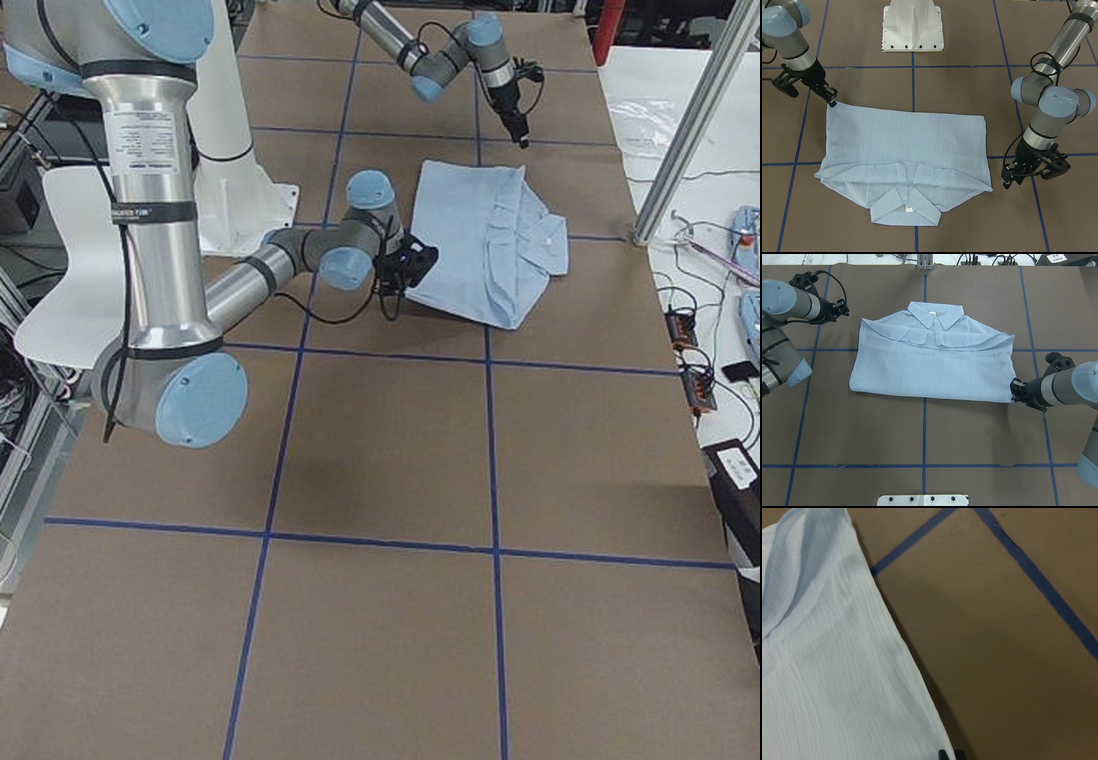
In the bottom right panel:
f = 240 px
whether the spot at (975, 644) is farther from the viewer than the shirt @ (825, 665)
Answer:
Nope.
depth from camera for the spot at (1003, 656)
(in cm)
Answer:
20.7 centimeters.
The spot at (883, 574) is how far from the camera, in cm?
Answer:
24.0 centimeters.
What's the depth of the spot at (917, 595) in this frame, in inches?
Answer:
9.0 inches.
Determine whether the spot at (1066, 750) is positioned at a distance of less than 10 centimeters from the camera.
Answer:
Nope.
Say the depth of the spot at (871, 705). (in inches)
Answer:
9.1 inches.
